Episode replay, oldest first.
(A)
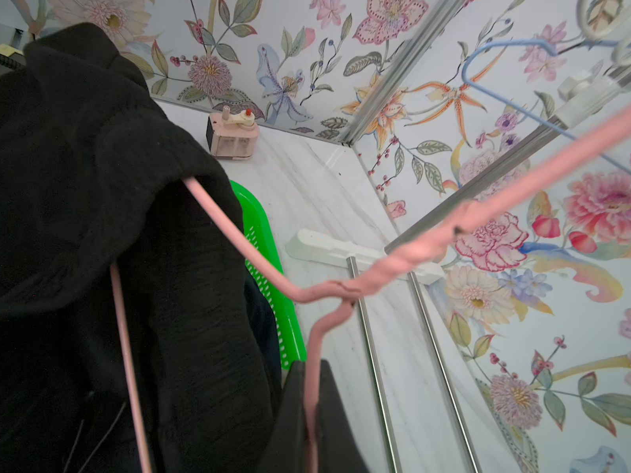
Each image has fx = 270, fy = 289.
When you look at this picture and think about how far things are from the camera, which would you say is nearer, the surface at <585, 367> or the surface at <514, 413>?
surface at <585, 367>

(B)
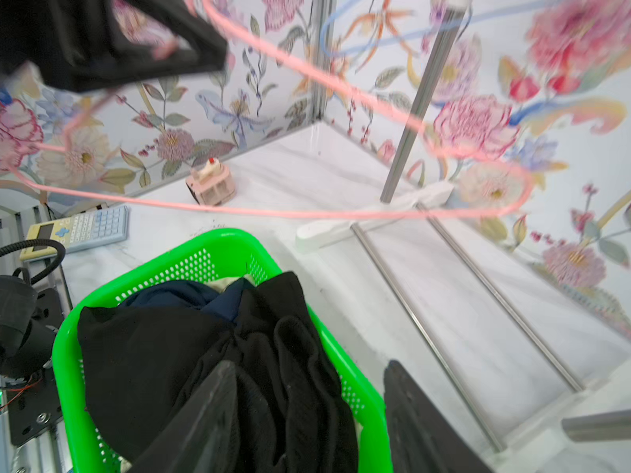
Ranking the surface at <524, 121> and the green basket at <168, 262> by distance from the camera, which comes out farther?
surface at <524, 121>

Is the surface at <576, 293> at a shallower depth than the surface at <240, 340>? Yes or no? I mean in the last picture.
No.

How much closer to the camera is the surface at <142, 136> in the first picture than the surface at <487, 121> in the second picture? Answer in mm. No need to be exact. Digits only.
434

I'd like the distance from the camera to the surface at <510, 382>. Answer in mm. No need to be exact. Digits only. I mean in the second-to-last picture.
551

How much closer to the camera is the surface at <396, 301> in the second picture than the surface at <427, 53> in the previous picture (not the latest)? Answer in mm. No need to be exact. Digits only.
183

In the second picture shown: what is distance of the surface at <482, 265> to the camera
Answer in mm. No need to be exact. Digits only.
540

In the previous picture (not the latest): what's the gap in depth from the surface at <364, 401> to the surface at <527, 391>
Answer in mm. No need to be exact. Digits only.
135

